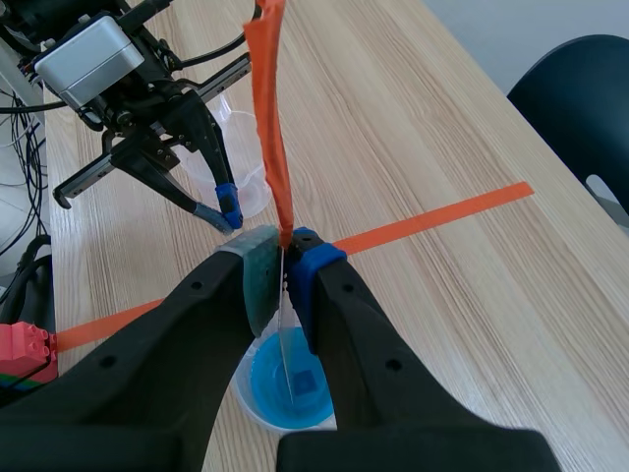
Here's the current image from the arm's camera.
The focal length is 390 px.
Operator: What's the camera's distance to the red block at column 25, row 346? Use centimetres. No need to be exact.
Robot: 32 cm, roughly.
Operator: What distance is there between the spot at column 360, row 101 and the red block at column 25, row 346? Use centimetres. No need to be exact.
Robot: Looks like 46 cm.
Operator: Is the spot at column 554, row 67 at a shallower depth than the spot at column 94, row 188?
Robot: No
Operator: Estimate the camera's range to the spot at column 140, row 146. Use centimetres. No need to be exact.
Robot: Somewhere near 27 cm.
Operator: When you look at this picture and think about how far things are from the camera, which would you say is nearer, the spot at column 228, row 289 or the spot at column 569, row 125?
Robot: The spot at column 228, row 289 is nearer the lens.
